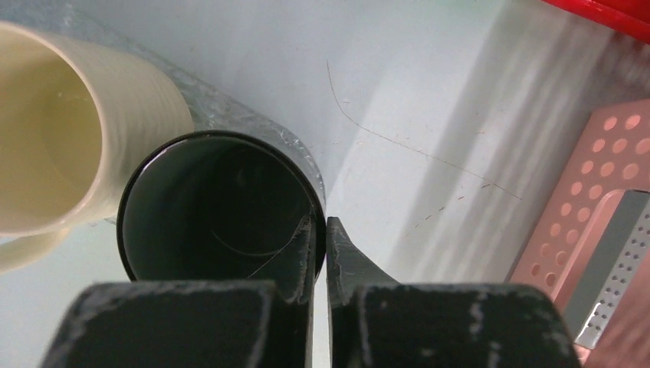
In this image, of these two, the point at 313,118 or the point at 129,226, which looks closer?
the point at 129,226

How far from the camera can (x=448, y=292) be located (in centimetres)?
3.4

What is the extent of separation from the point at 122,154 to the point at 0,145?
94mm

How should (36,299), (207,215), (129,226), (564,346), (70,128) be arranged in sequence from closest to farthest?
1. (564,346)
2. (129,226)
3. (207,215)
4. (70,128)
5. (36,299)

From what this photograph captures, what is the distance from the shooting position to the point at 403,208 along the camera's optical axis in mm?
233

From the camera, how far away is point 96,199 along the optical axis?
14.1cm

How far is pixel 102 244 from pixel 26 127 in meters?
0.09

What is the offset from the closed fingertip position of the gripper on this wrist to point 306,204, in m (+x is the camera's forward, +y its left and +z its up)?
(0.060, 0.012, 0.007)

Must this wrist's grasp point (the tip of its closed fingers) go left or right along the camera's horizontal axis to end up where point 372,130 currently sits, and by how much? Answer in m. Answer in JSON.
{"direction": "right", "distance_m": 0.032}

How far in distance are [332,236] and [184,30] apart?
0.598 ft

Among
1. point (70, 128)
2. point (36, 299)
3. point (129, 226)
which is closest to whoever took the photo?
point (129, 226)

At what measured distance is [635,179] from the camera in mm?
164

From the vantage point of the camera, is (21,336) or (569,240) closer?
(569,240)

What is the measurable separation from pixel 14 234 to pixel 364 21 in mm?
218

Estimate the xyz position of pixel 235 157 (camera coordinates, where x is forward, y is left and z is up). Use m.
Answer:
(0.203, 0.056, 0.017)

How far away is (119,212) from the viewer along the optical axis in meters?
0.13

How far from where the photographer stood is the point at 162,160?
13.6cm

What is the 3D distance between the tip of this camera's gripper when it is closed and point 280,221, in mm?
66

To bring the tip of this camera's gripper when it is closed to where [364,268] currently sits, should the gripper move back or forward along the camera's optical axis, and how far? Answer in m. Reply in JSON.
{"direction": "back", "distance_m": 0.062}

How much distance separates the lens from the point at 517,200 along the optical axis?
23.4 cm

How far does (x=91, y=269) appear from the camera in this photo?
0.24 m

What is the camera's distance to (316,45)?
0.711 ft

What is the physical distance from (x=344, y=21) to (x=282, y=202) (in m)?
0.12

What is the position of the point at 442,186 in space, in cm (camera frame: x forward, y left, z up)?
(23.1, -8.1, -0.2)

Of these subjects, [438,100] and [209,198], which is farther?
[438,100]

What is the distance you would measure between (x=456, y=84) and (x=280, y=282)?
0.645 ft

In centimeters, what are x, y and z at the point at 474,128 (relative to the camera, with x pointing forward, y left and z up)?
(22.6, -10.1, 3.9)
